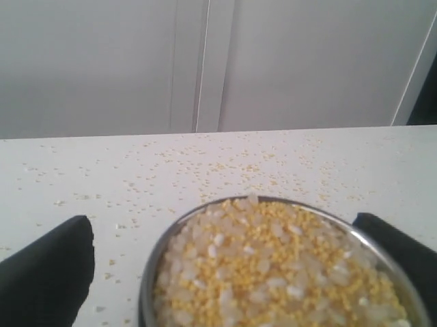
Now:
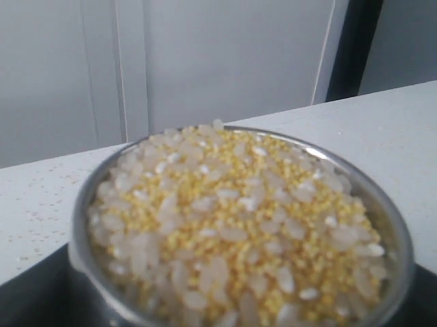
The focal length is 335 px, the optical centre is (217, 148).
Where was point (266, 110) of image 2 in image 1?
[340, 122]
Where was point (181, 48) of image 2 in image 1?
[264, 47]
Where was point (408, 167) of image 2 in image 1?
out of view
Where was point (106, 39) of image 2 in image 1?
[195, 30]
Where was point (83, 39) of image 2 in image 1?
[174, 27]
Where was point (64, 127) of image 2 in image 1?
[141, 110]
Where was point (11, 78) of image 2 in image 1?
[103, 57]
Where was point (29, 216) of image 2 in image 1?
[125, 185]
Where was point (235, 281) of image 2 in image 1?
moved
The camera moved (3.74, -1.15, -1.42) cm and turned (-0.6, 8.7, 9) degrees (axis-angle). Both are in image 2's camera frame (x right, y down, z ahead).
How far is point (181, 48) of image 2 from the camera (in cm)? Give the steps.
Same point in image 1: (264, 47)
Lens distortion: small
With the camera's turn undone = (264, 47) rotated by (0.6, -8.7, -9) degrees = (197, 42)
Shift in x = 197 − 181 = 16 px
Pixels from centre = 197 − 217 = -20 px
Depth = (focal length × move right − pixels from centre × move ahead) ÷ shift = (335 × 3.74 − (-20) × (-1.42)) ÷ 16 = (1252.9 − 28.4) ÷ 16 = 1224.5 ÷ 16 = 76.5 cm
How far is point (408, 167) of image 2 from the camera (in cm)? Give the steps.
Same point in image 1: out of view, so can't triangulate
Depth ≈ 32.0 cm
